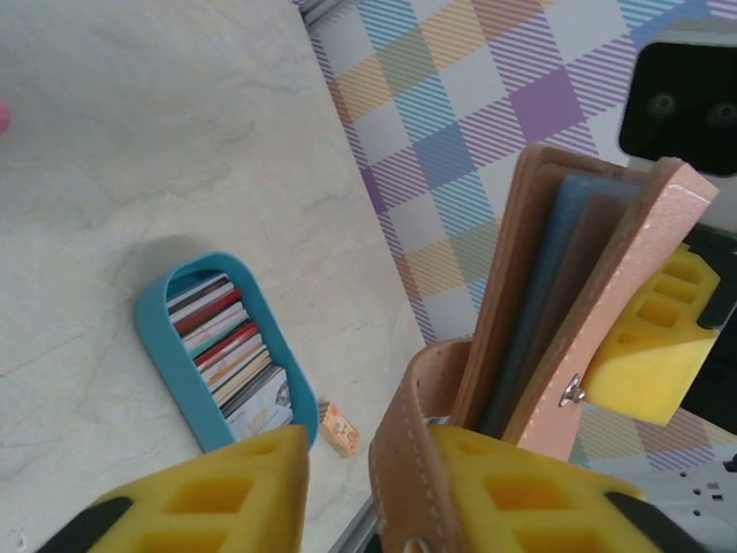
Estimate how far the holder at pixel column 576, row 300 lies from point column 120, row 46 in the physical scene. Answer: About 478 mm.
does the holder at pixel column 576, row 300 sit further than 60 mm away from the lens
(yes/no) Answer: Yes.
which is deeper point column 484, row 141 or point column 601, row 364 Answer: Point column 484, row 141.
Point column 95, row 357 is how far from the camera? Answer: About 308 mm.
What's the depth of point column 705, row 245 in this frame? Answer: About 149 mm.
Compared to point column 73, row 296, how much farther from the lens is point column 316, row 354? Answer: About 201 mm.
Depth of point column 120, row 46 from the viewer? Answer: About 414 mm.
